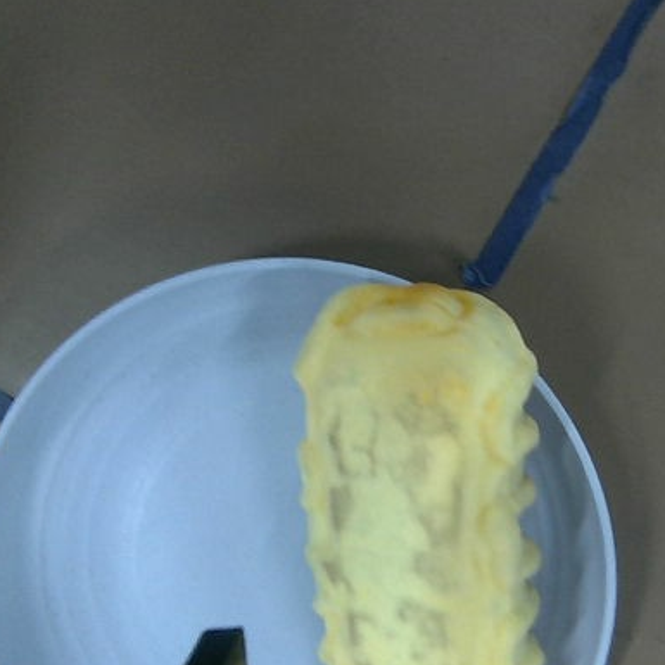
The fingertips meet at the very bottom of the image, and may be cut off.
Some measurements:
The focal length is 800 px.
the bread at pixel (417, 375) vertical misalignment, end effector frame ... Up 5 cm.
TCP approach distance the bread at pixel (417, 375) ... 5 cm.
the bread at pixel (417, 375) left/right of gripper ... Left.
